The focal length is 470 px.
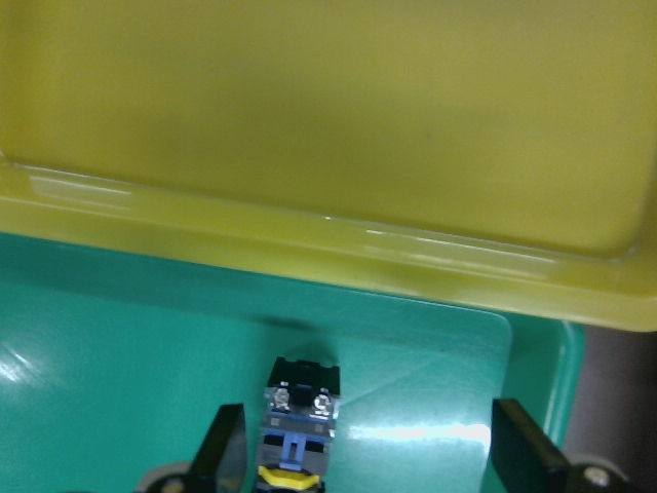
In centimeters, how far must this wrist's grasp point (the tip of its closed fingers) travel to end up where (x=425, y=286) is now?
6.7

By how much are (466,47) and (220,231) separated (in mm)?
141

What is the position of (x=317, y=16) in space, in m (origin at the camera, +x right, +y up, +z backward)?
(-0.008, 0.103, -0.216)

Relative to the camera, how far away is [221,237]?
20.0 centimetres

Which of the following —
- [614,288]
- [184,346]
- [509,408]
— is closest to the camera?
[509,408]

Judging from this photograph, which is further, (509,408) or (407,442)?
(407,442)

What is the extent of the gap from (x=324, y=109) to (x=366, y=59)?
3.0 cm

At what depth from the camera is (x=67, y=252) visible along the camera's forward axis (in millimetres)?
222

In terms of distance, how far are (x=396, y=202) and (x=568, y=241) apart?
8.6 centimetres

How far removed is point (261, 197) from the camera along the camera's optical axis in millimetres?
223

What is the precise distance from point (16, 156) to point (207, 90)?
0.304ft

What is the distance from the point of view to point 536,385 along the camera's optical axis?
22.3 cm

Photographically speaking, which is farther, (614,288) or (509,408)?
(614,288)

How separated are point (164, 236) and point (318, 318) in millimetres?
82

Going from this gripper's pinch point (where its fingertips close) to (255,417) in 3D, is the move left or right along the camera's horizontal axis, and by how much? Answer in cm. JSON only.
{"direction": "left", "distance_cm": 5.0}

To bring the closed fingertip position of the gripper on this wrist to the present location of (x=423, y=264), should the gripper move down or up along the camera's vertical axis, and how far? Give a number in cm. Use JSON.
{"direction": "up", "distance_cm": 5.1}

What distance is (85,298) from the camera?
22.4 cm

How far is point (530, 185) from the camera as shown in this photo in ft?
0.744

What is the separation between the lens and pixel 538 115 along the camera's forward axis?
224 millimetres

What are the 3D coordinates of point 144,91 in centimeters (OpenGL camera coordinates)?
(-8.6, 6.9, -21.5)

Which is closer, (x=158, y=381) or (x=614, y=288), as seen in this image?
(x=614, y=288)

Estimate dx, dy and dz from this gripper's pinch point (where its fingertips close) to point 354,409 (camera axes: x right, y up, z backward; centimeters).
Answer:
(-0.1, -2.2, -7.6)

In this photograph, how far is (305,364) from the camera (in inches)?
8.89

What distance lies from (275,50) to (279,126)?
34 millimetres

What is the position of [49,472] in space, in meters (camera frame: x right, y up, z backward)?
(-0.140, -0.113, -0.232)

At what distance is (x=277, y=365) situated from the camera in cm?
22.1

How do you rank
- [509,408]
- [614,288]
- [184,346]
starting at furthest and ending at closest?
[184,346]
[614,288]
[509,408]
